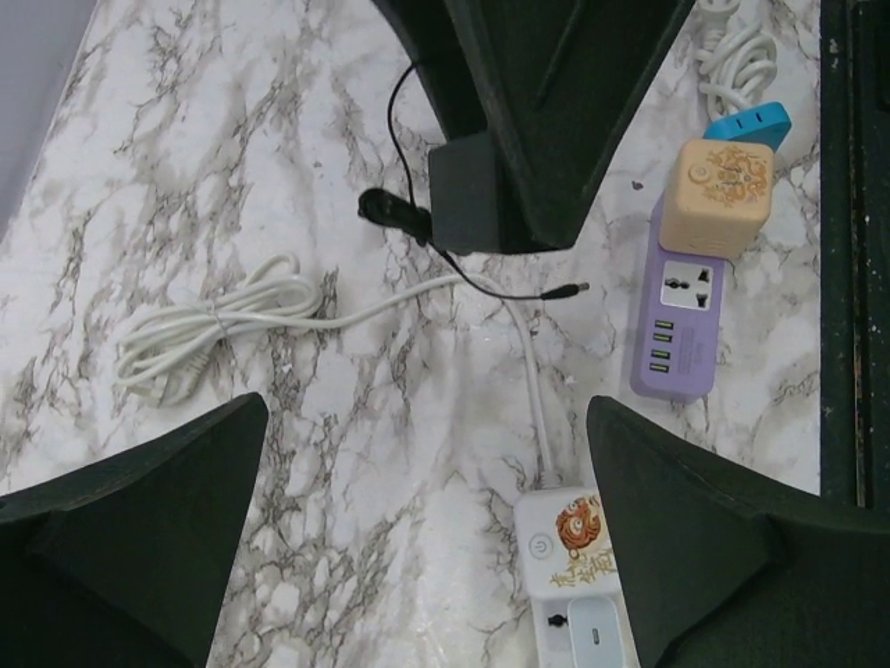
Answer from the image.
Input: Viewed in portrait after an anticlockwise quarter-turn, does the purple plastic power strip lie toward the top or bottom?
Output: top
Input: If I slice the image with a vertical cut through the gripper, which piece, right or left, would not contain the beige cube-shaped socket block at (718, 198)?
Output: left
Input: Would shoving the purple plastic power strip rightward bring it closer to the middle of the picture?
Output: no
Input: With y growing downward, would a filter keeping objects whose y is smaller than the y of the purple plastic power strip keep the beige cube-shaped socket block at (718, 198)?
Output: yes
Input: Scrolling through this picture from its lower end, which of the beige cube-shaped socket block at (718, 198) or the purple plastic power strip do you come across first?
Output: the purple plastic power strip
